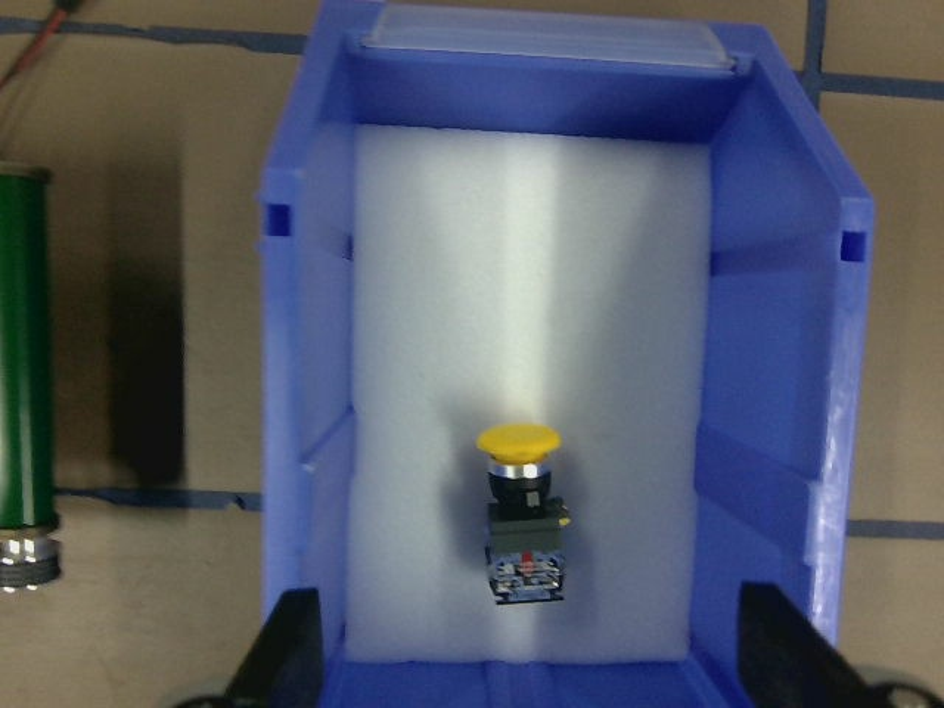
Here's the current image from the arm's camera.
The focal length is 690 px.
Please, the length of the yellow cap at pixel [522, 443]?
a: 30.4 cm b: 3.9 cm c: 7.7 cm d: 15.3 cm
b: 3.9 cm

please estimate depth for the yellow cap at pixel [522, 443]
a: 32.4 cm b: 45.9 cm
a: 32.4 cm

